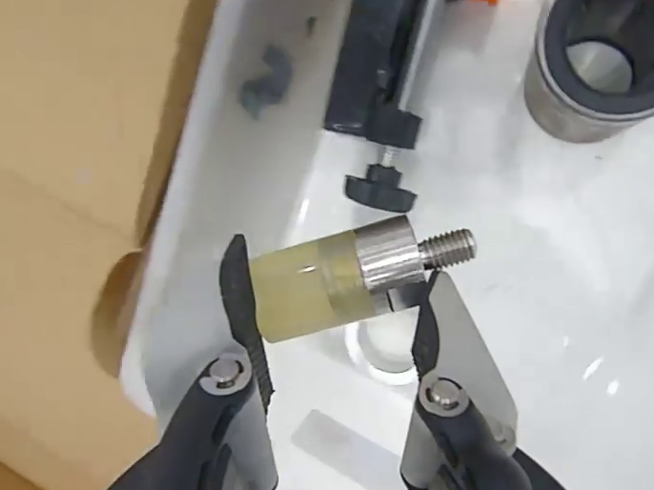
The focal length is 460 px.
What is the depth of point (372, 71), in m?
0.165
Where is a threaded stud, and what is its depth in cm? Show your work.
Position in the image: (313, 288)
Opposite edges: (351, 229), (375, 316)
Span in pixels = sqrt((375 - 351)^2 + (316 - 229)^2) = 90 px
True span: about 2.6 cm
Distance from the camera = focal length * true span / span in pixels = 460 * 2.6 / 90 = 13.3 cm
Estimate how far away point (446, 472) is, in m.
0.082
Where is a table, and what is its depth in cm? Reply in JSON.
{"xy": [625, 268], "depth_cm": 20.4}
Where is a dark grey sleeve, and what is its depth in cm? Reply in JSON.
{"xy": [580, 116], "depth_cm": 14.4}
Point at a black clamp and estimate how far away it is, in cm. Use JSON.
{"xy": [378, 10], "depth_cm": 16.0}
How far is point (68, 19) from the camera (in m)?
0.205
